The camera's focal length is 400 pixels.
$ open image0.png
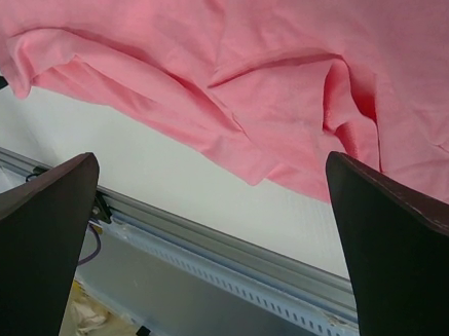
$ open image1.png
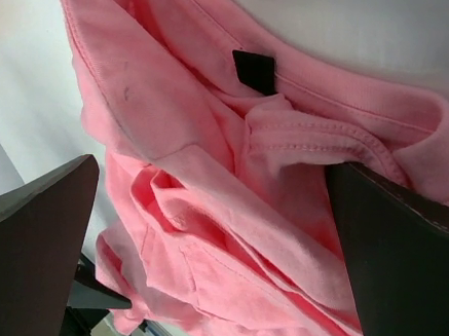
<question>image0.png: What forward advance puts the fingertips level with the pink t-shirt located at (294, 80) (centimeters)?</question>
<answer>8.7</answer>
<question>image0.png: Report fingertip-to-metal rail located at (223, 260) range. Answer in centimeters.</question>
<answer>40.2</answer>
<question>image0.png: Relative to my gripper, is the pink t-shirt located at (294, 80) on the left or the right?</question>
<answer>right</answer>
